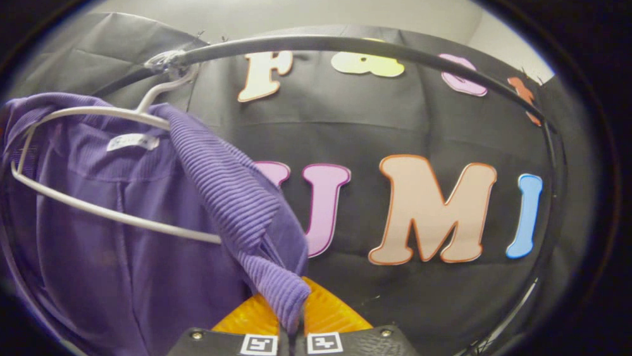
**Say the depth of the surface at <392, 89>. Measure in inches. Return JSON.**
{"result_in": 21.0}

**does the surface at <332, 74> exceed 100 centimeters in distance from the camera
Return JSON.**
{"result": false}

